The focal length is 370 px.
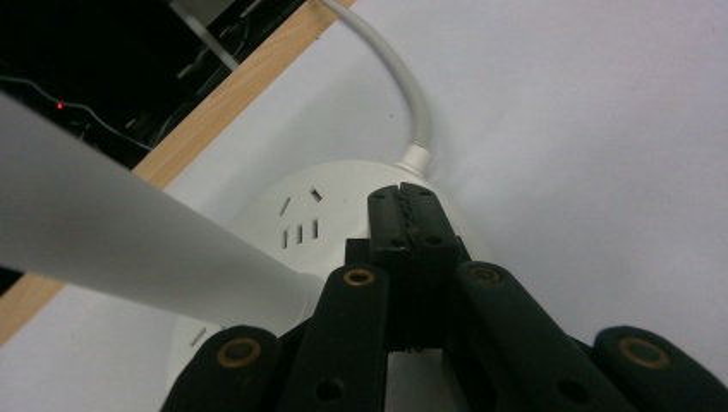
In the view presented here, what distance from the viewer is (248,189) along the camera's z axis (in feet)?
0.663

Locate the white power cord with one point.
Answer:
(404,91)

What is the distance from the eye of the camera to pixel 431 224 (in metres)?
0.079

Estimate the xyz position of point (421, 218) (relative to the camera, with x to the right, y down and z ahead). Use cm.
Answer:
(1.3, 0.3, 8.0)

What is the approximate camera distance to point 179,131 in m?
0.313

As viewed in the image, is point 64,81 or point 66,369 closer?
point 66,369

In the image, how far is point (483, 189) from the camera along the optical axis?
0.458 feet

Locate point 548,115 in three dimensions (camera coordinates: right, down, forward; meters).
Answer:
(0.072, -0.034, 0.142)

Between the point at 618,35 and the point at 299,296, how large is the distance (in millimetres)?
156

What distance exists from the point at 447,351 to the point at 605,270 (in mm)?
65

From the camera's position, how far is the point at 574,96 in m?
0.141

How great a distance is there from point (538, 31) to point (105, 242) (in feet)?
0.587

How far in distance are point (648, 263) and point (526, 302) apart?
7.1 centimetres

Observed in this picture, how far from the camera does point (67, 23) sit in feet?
4.363

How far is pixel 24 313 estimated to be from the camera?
262 mm

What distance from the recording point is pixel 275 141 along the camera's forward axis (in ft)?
0.696

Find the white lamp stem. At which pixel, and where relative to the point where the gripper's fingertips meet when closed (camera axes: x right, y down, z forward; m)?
(129, 249), offset (-0.052, 0.001, -0.046)

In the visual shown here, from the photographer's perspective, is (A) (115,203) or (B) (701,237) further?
(B) (701,237)
